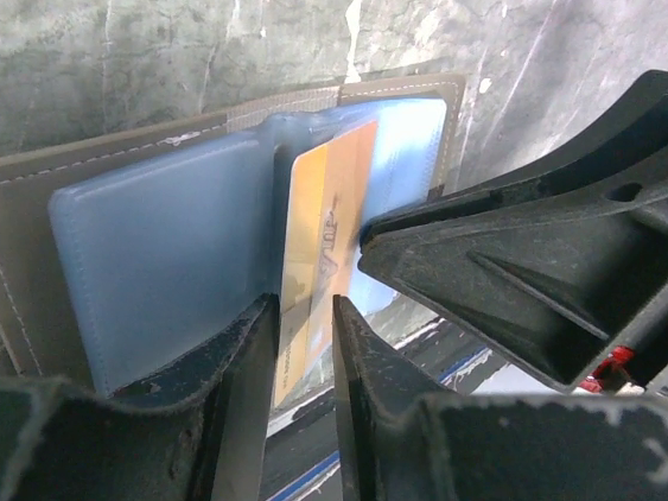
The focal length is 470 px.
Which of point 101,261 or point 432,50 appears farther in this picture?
point 432,50

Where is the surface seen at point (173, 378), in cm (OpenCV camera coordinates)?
(-2.6, 2.1, 7.4)

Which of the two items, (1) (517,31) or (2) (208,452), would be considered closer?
(2) (208,452)

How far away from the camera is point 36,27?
0.278 ft

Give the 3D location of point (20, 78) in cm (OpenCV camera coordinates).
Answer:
(-6.0, -3.3, 8.6)

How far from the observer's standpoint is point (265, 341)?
0.375 feet

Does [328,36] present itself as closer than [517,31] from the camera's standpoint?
Yes

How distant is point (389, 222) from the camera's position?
169mm

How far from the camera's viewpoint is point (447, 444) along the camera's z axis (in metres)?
0.03

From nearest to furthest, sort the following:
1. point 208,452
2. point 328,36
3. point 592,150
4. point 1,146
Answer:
point 208,452 → point 1,146 → point 328,36 → point 592,150

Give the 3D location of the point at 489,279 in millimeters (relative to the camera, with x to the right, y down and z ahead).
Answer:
(52, 10, 155)

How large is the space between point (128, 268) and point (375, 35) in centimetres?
10.2

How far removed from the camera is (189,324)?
0.385ft

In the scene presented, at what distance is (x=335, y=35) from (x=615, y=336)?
12.4 cm

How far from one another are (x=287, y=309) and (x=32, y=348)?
66mm

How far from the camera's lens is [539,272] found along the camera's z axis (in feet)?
0.50

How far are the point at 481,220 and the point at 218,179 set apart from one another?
8.4 cm

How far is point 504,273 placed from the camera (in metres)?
0.15

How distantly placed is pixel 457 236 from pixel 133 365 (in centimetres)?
10.2

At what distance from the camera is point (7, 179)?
9.0 centimetres

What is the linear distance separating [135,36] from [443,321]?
0.23m

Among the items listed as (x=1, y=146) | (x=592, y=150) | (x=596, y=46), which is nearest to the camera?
(x=1, y=146)

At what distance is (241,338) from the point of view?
99 millimetres
